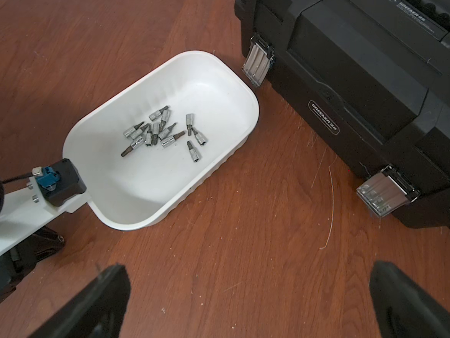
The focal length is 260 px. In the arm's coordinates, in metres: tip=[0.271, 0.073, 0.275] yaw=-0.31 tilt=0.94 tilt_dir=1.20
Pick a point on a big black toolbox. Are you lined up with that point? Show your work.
Big black toolbox: at (449, 111)
Going straight down, the gripper lands at: (236, 277)
Error right in the image ~ 0.193 m
Error up in the image ~ 0.132 m
Image right, in the arm's axes = (cos(yaw), sin(yaw)) = (cos(-0.31), sin(-0.31)) = (0.952, -0.305)
Image up, in the arm's axes = (-sin(yaw), cos(yaw)) = (0.305, 0.952)
Move = error right * image right + error up * image up = 0.193 * (0.952, -0.305) + 0.132 * (0.305, 0.952) = (0.224, 0.067) m
Target = tip + move = (0.271, 0.073) + (0.224, 0.067) = (0.495, 0.140) m
Length of the move = sqrt(0.224**2 + 0.067**2) = 0.234 m
Lined up (within 0.02 m)? 0.234 >= 0.02, so no
